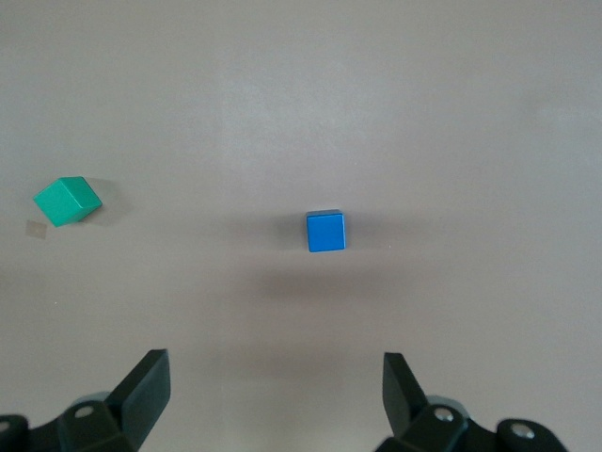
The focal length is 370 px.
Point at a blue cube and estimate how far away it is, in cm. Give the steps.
Location: (324, 223)
Endpoints: (324, 211), (327, 250)
Size in pixels = √((327 - 324)² + (250 - 211)²) = 39 px
Physical size ≈ 5.4 cm
Distance from the camera = focal length × physical size / size in pixels = 370 × 5.4 / 39 = 51.2 cm
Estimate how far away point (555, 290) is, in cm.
55.4
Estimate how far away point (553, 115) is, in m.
0.51
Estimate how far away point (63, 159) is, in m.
0.52
